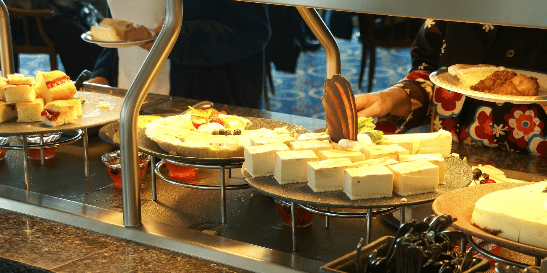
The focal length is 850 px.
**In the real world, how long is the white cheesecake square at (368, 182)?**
About 0.07 meters.

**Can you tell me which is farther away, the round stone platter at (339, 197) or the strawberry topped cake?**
The strawberry topped cake.

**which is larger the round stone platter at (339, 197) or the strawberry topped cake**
The round stone platter.

